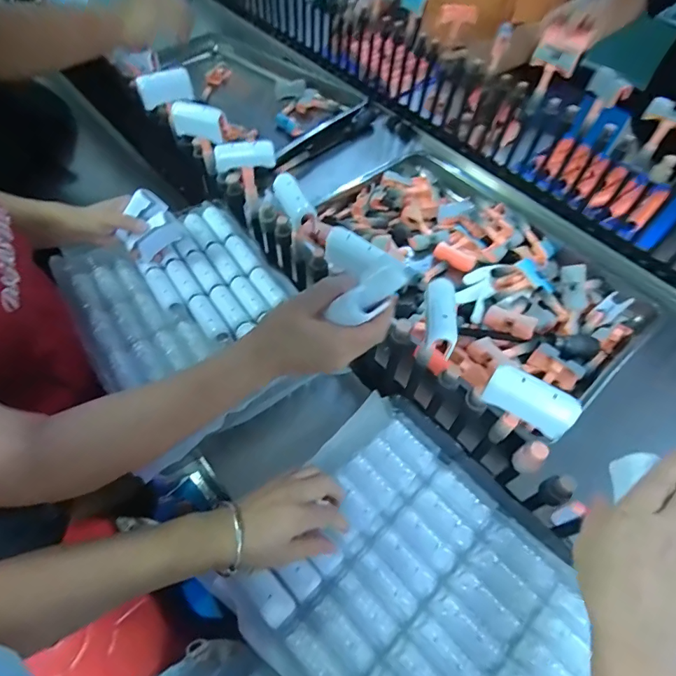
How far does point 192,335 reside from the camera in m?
0.58

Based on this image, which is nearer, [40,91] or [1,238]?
[1,238]

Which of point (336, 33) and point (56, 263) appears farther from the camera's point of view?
point (336, 33)

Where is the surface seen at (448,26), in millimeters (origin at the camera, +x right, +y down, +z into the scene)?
(229, -642, 886)

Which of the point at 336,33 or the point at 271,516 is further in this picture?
the point at 336,33

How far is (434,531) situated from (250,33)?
1535 mm

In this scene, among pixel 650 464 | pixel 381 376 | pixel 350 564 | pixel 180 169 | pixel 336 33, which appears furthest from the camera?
pixel 336 33

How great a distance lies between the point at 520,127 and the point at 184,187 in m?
0.70

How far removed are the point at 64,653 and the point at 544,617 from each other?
612 millimetres

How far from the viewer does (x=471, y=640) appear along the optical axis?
16.44 inches

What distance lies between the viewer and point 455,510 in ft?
1.60

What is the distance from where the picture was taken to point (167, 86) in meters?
0.66

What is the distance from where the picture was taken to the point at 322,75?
124.0cm

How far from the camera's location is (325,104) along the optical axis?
1082 mm

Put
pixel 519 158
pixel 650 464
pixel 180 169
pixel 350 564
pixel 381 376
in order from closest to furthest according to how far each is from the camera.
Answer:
pixel 650 464 < pixel 350 564 < pixel 381 376 < pixel 180 169 < pixel 519 158

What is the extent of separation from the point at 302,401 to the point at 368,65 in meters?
0.92

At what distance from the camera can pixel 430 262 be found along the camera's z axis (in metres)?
0.84

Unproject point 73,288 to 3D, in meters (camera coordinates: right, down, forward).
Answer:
(-0.374, -0.070, 0.607)

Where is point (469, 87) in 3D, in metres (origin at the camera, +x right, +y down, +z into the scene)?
(0.284, -0.541, 0.929)

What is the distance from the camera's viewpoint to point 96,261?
636mm

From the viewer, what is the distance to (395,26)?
97.6 centimetres

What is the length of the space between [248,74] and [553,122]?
0.88 m

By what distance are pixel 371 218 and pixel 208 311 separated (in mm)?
406
